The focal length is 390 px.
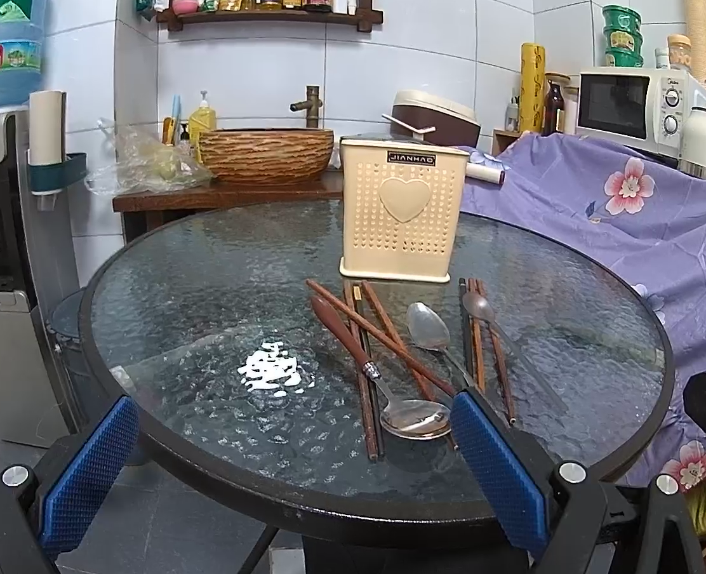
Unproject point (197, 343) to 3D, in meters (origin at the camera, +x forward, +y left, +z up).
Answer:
(0.311, 0.132, -0.049)

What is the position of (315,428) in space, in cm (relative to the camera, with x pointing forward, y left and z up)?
(23.6, 2.2, -9.0)

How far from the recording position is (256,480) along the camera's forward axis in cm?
18.8

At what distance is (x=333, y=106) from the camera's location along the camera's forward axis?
1.278 meters

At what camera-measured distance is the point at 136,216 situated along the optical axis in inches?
35.98

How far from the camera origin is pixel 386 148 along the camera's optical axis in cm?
39.8

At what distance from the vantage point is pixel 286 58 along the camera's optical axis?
117.1cm

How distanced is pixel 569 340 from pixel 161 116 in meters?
1.359

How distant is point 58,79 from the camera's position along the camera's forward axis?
2.289 ft

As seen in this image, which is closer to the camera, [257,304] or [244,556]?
[257,304]

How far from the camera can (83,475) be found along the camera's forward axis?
0.065 meters

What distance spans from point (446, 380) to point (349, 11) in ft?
4.183

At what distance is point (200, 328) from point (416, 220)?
25.8cm

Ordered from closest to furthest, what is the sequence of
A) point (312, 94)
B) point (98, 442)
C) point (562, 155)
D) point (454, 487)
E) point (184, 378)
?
point (98, 442) → point (454, 487) → point (184, 378) → point (562, 155) → point (312, 94)

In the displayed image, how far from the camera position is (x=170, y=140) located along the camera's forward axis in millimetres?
1132

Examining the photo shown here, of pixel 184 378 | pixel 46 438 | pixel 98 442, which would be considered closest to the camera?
pixel 98 442

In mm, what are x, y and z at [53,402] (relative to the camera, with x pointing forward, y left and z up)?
(769, 774, -316)

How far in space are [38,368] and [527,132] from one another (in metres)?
1.661

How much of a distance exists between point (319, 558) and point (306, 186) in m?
0.836

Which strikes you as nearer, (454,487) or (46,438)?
(454,487)

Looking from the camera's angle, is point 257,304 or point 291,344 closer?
point 291,344

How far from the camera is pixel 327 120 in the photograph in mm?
1296

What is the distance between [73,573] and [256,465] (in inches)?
34.52
